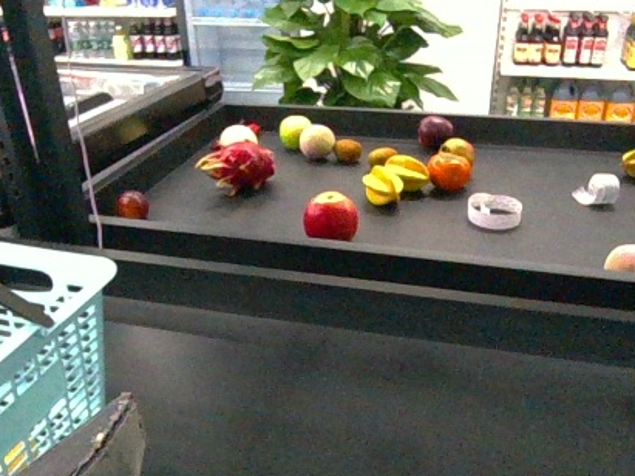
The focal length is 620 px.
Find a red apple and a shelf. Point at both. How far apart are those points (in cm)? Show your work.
Red apple: pixel (331, 214), depth ≈ 105.9 cm
Shelf: pixel (533, 238), depth ≈ 108.6 cm
Difference across the image ≈ 36.0 cm
Depth difference = 108.6 − 105.9 = 2.7 cm
Total distance = √(difference across the image² + depth difference²) = √(36.0² + 2.7²) = 36.1 cm
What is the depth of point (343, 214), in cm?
106.3
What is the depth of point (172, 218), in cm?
118.8
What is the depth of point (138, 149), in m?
1.39
